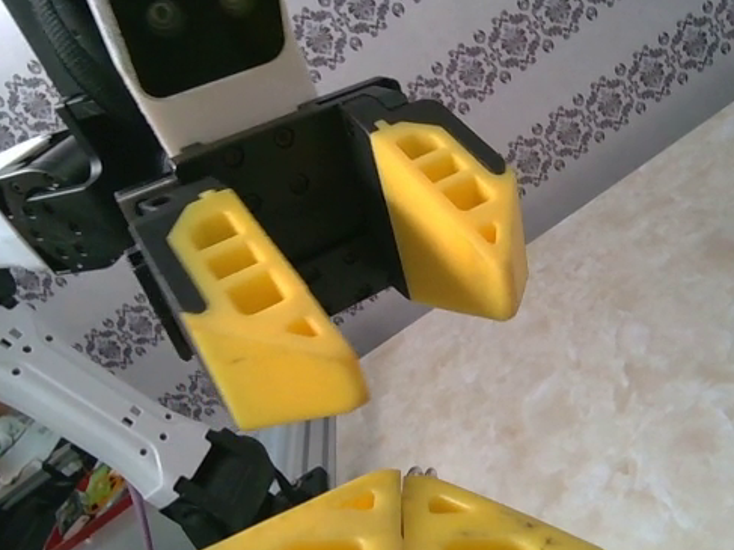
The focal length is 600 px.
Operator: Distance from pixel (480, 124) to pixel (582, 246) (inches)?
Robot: 7.8 inches.
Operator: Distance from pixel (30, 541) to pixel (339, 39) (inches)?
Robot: 147.9 inches.
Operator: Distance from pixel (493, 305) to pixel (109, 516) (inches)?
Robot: 37.0 inches.
